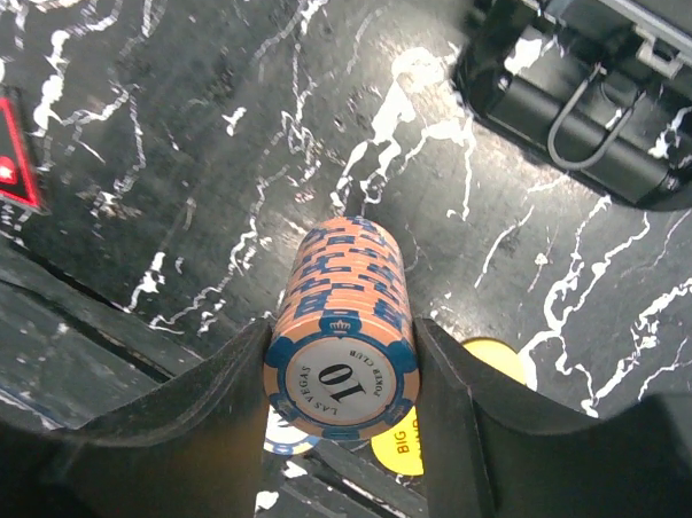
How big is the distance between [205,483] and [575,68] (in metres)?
0.256

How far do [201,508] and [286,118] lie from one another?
0.222 metres

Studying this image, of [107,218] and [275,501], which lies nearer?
[107,218]

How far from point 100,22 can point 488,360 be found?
0.280 meters

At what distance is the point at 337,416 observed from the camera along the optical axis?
0.429ft

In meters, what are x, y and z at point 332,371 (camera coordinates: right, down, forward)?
(-0.003, 0.028, 0.125)

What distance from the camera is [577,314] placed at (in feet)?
0.913

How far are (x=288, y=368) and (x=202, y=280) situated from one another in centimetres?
17.9

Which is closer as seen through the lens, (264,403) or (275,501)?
(264,403)

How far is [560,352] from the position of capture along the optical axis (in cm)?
28.4

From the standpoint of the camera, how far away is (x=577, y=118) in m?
0.231

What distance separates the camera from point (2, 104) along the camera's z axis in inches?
10.52

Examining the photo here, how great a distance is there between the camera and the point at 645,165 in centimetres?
23.5

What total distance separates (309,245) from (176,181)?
14.4 cm

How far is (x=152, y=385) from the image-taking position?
313 millimetres

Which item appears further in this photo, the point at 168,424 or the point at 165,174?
the point at 165,174

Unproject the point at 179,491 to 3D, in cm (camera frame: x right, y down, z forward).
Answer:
(-2.2, 3.0, 6.4)

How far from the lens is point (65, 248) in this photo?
0.955 feet

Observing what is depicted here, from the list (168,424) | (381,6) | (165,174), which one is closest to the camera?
(168,424)

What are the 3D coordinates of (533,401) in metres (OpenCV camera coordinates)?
(0.031, 0.024, 0.081)

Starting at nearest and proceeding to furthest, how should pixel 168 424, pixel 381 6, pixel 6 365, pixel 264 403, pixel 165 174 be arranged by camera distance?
1. pixel 168 424
2. pixel 264 403
3. pixel 381 6
4. pixel 165 174
5. pixel 6 365

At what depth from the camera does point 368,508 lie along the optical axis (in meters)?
0.322

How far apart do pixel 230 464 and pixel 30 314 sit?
27.7 cm
